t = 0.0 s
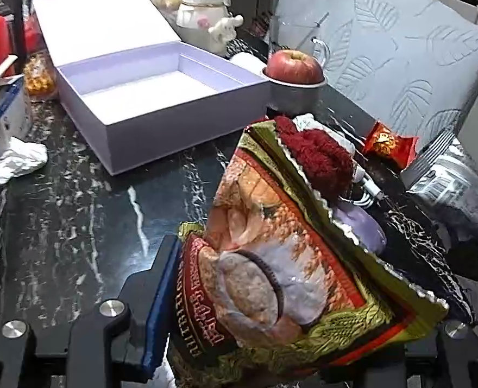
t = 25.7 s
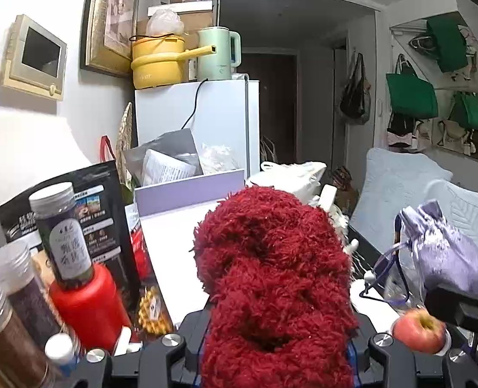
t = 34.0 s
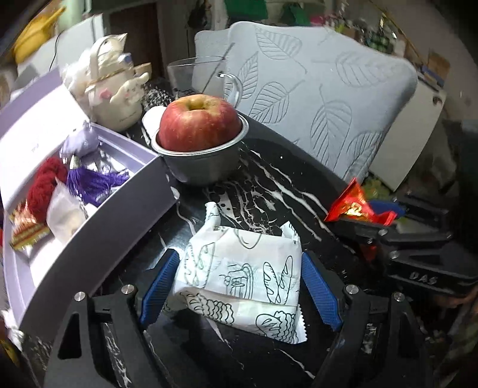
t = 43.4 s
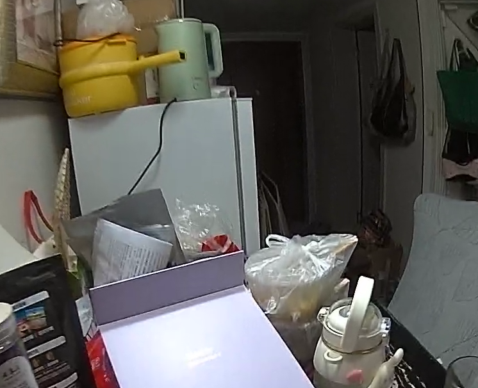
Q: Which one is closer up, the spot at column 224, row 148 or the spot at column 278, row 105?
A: spot at column 224, row 148
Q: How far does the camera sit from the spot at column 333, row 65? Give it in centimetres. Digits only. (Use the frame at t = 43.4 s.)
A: 345.0
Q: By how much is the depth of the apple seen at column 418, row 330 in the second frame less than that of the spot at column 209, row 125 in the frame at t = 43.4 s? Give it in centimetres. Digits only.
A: 84.0
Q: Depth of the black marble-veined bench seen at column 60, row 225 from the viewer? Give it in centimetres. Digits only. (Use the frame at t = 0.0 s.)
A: 26.7
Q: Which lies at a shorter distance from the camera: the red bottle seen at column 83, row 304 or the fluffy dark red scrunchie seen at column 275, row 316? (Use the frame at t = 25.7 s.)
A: fluffy dark red scrunchie
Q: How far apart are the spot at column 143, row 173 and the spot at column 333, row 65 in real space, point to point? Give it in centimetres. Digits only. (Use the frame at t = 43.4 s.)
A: 289.0
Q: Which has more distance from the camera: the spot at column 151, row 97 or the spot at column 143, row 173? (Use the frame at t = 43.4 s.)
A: spot at column 151, row 97
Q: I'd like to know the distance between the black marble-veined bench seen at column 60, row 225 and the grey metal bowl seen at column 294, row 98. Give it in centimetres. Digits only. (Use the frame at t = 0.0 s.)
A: 32.0
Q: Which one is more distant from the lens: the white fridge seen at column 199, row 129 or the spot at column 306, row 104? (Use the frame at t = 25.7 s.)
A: spot at column 306, row 104
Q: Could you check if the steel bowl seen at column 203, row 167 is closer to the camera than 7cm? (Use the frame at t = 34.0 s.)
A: nope
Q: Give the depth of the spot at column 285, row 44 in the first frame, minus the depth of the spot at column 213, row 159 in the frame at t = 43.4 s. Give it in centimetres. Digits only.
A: -59.9
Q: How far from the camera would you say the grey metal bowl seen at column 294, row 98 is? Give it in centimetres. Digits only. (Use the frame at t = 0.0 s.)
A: 42.2
